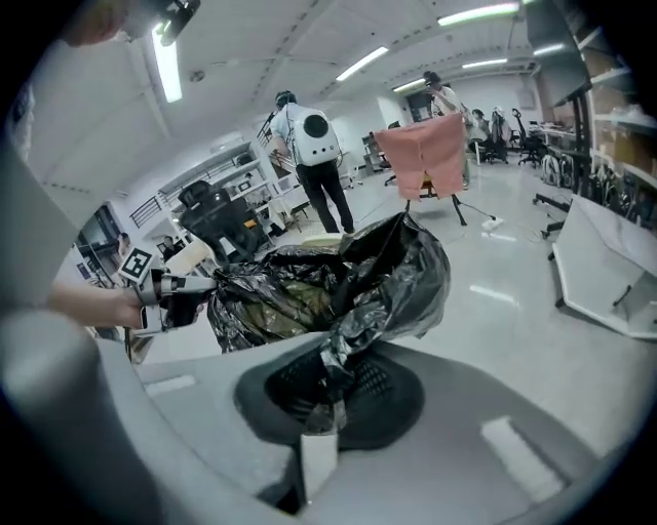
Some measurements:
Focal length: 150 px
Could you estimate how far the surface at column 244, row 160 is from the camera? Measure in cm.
245.8 cm

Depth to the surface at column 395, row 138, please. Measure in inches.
33.9 in

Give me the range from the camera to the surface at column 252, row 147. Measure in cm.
248.0 cm

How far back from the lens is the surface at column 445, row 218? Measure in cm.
126.9 cm

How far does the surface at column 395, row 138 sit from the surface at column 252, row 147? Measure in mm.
2926 mm

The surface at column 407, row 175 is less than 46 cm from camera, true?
Nope

